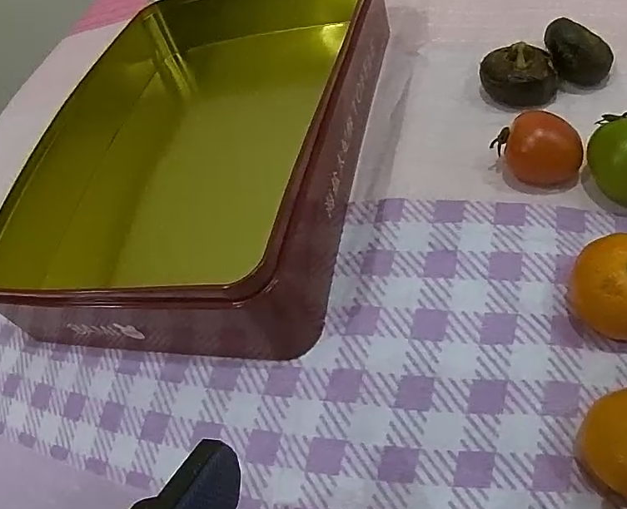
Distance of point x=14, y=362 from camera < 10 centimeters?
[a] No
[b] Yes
[a]
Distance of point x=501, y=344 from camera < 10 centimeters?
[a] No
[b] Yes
[a]
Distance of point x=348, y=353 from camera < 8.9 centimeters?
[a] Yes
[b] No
[b]
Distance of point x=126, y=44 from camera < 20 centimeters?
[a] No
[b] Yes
[a]
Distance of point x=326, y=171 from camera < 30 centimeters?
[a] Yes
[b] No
[a]
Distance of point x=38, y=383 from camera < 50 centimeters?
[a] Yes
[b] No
[a]
